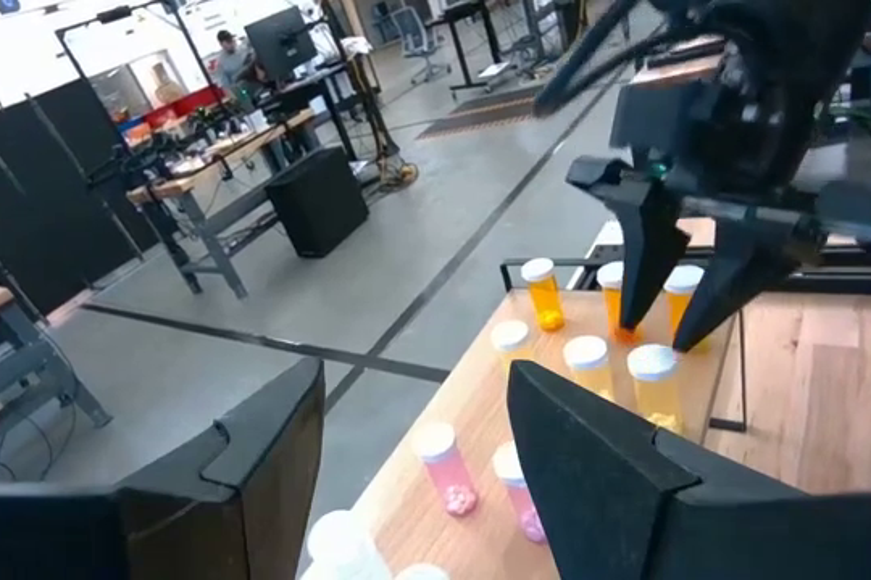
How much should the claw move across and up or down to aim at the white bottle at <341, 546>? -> Move 3.1 centimeters to the left and 16.7 centimeters down to align with the white bottle at <341, 546>.
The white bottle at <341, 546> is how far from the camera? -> 27.9 centimeters, roughly.
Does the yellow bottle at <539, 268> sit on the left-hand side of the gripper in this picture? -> no
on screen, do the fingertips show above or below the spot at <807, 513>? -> In the photo, the fingertips are above the spot at <807, 513>.
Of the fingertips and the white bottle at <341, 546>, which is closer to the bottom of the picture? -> The white bottle at <341, 546> is closer to the bottom edge than the fingertips.
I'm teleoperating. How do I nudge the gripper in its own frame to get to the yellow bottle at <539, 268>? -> In the tool frame, the offset from the fingertips to the yellow bottle at <539, 268> is 12.3 centimeters to the right, 7.4 centimeters down and 32.3 centimeters forward.
